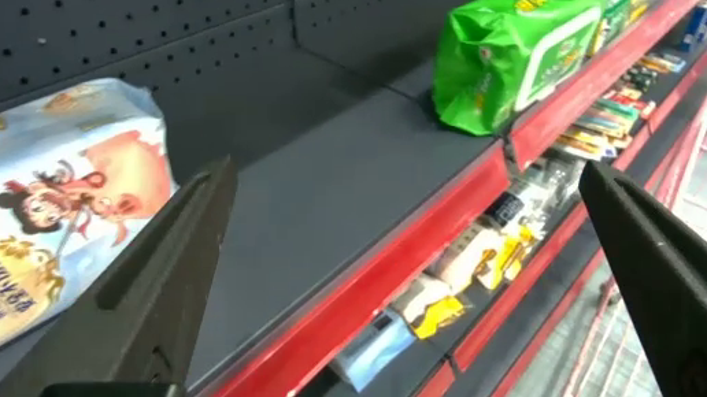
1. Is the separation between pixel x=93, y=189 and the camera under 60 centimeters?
yes
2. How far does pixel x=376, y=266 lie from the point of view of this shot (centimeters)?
approximately 32.4 centimeters
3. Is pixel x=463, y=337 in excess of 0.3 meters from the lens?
yes
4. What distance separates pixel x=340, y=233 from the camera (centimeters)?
approximately 33.3 centimeters
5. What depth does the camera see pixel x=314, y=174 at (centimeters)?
approximately 38.5 centimeters
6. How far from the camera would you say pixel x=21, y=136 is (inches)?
approximately 10.3 inches
